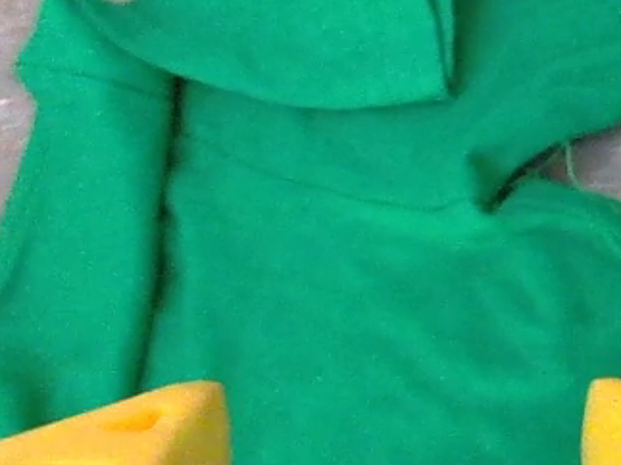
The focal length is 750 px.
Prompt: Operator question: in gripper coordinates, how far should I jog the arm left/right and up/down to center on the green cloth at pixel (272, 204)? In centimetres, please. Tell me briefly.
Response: You'd move 3.8 cm to the left and 4.0 cm down.

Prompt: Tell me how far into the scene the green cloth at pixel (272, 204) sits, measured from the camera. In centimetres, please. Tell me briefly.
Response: Somewhere near 21.5 cm.

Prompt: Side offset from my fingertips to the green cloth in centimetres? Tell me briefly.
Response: I'd say 3.8 cm to the left.

